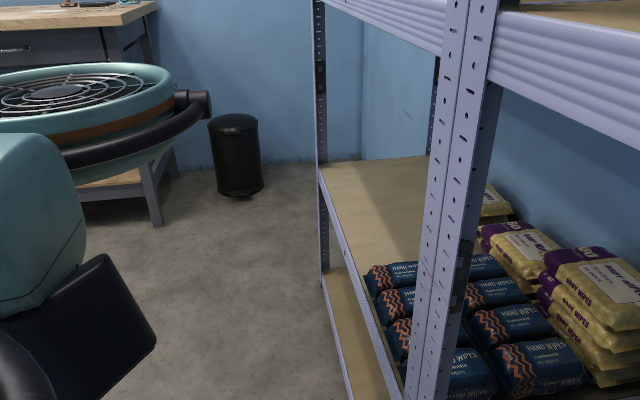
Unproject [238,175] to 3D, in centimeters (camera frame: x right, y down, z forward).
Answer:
(-40.5, -12.2, 210.4)

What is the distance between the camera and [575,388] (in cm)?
61.0

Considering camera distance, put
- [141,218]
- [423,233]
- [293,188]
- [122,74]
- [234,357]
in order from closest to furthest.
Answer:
1. [423,233]
2. [122,74]
3. [234,357]
4. [141,218]
5. [293,188]

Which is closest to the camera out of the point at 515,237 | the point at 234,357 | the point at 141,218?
the point at 515,237

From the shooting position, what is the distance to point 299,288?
5.070 feet

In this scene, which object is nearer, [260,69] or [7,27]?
[7,27]

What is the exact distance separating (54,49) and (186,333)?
1116 mm

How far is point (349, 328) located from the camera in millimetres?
1288

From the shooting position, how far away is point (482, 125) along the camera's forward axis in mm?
353

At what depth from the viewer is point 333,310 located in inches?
53.41

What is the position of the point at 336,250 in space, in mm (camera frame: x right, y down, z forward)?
(68, 208, 1744)

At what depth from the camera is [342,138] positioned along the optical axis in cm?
249.9

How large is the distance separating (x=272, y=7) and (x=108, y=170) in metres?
1.93

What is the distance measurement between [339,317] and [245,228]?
0.74 m

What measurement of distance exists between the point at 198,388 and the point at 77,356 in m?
1.03

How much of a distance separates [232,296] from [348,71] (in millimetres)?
1399

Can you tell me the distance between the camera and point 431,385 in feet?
1.52

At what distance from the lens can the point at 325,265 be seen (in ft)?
5.06

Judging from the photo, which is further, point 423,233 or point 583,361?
point 583,361

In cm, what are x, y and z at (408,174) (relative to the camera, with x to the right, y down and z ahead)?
(26.3, -7.6, 125.9)

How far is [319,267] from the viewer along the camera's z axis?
1.54 meters

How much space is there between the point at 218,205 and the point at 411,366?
1.69 m

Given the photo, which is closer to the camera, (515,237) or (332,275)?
(515,237)
